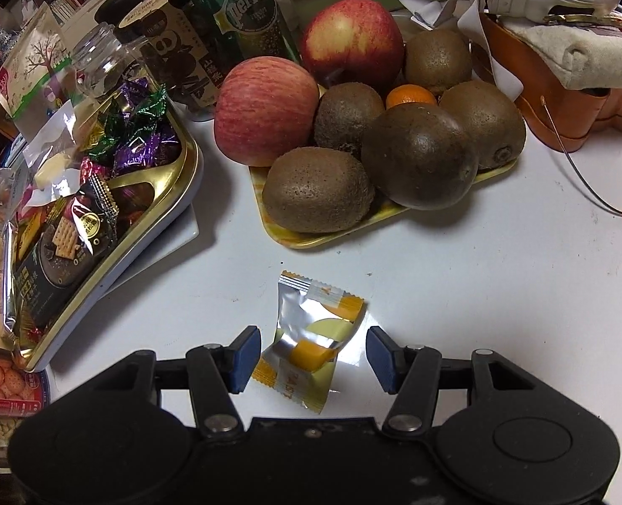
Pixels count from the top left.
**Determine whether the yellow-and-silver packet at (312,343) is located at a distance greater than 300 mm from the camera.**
No.

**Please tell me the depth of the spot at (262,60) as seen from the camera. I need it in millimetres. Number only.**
170

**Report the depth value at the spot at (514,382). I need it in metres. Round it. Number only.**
0.07

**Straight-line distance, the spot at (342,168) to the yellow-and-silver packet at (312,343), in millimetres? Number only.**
98

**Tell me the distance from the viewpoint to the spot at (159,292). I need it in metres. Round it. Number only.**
0.23

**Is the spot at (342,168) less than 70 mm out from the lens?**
No.

